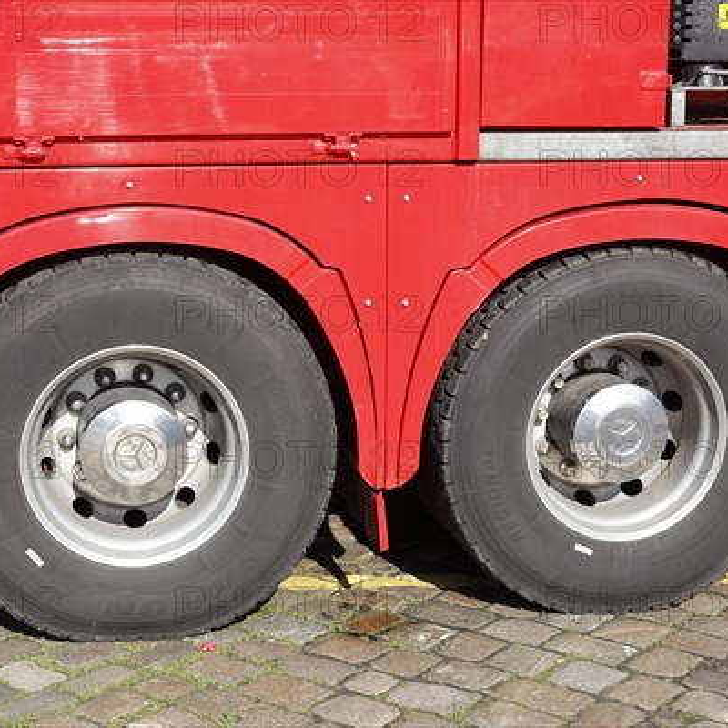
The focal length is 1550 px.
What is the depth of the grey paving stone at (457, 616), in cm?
517.6
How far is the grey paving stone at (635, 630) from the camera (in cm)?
505.5
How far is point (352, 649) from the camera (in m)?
4.895
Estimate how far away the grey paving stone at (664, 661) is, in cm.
479.7
